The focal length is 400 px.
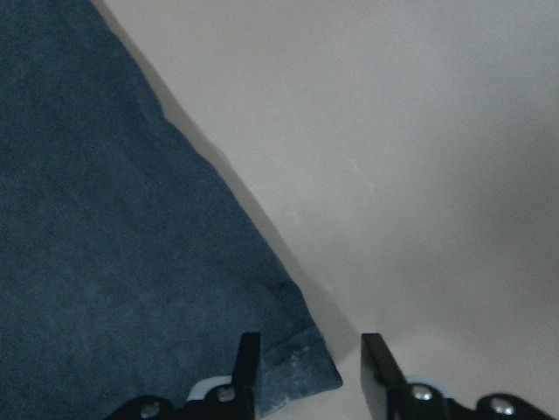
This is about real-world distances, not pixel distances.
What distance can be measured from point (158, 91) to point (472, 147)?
152 mm

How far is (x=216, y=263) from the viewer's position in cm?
19.0

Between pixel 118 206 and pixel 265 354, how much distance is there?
9.8cm

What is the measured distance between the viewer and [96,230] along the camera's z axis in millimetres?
192

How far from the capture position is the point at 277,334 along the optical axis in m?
0.186

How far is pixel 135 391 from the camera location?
188 mm

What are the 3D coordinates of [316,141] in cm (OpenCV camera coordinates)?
(1.7, -3.2, 19.2)

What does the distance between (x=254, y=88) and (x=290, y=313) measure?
108 millimetres

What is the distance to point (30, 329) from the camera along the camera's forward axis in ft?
0.615

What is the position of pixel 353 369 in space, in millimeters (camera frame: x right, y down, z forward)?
(33, 73, 184)

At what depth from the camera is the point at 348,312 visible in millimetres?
186

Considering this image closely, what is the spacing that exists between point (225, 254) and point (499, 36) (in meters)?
0.168

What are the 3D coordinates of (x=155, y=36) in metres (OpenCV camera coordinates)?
(-0.061, -0.085, 0.199)

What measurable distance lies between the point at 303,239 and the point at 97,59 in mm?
135

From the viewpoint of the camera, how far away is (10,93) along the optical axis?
19.9cm

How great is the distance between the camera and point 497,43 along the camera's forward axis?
7.63 inches

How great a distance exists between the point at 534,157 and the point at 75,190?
219 mm

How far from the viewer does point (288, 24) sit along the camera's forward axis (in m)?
0.197
